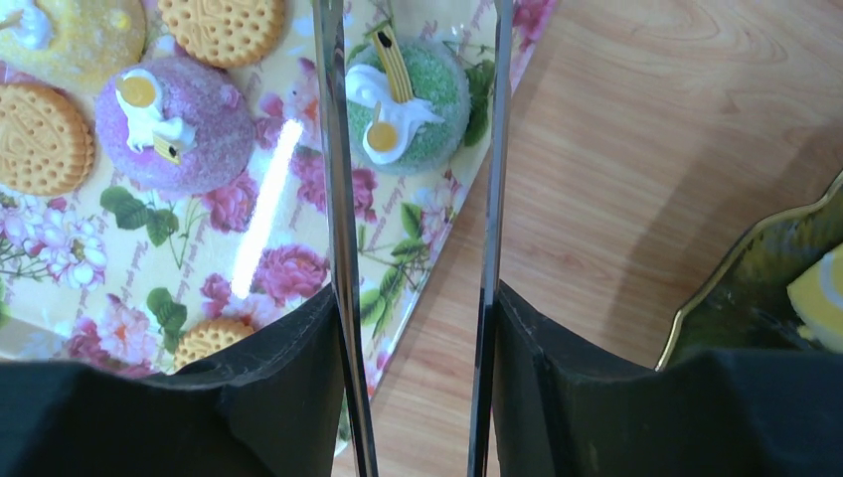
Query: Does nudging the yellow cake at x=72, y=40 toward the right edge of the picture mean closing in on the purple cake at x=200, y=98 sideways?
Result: Yes
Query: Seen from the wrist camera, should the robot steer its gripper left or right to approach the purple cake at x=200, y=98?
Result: Left
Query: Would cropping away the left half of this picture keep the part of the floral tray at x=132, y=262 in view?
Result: No
